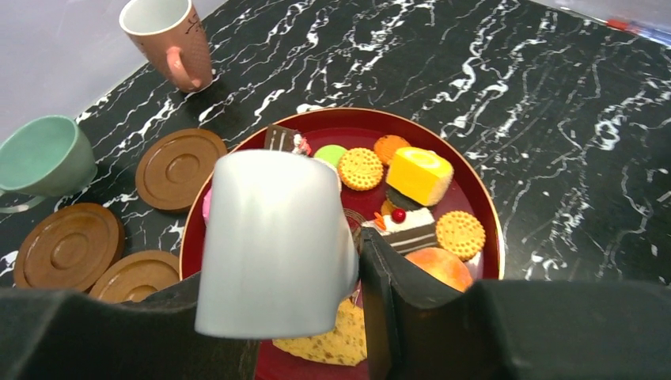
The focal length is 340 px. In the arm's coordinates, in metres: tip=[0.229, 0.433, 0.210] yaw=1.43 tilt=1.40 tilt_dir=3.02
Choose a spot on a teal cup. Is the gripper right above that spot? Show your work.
Teal cup: at (47, 142)
Going straight down, the gripper lands at: (347, 312)
Offset right in the image ≈ -0.334 m
Offset up in the image ≈ 0.189 m
Image right, in the arm's axes = (cos(yaw), sin(yaw)) = (cos(1.43), sin(1.43)) = (0.140, 0.990)
Image up, in the arm's axes = (-sin(yaw), cos(yaw)) = (-0.990, 0.140)
Move = offset right · image right + offset up · image up = -0.334 · (0.140, 0.990) + 0.189 · (-0.990, 0.140) = (-0.234, -0.304) m
New position = tip + move = (0.229, 0.433) + (-0.234, -0.304) = (-0.005, 0.129) m
Distance to move = √((-0.234)² + (-0.304)²) = 0.384 m
Lined up (within 0.02 m)? 0.384 ≥ 0.02, so no
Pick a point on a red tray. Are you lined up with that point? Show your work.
Red tray: at (348, 127)
Going straight down, the gripper lands at: (347, 312)
Offset right in the image ≈ 0.006 m
Offset up in the image ≈ 0.211 m
Image right, in the arm's axes = (cos(yaw), sin(yaw)) = (cos(1.43), sin(1.43)) = (0.140, 0.990)
Image up, in the arm's axes = (-sin(yaw), cos(yaw)) = (-0.990, 0.140)
Move = offset right · image right + offset up · image up = 0.006 · (0.140, 0.990) + 0.211 · (-0.990, 0.140) = (-0.208, 0.035) m
New position = tip + move = (0.229, 0.433) + (-0.208, 0.035) = (0.021, 0.468) m
Distance to move = √((-0.208)² + 0.035²) = 0.211 m
Lined up (within 0.02 m)? 0.211 ≥ 0.02, so no
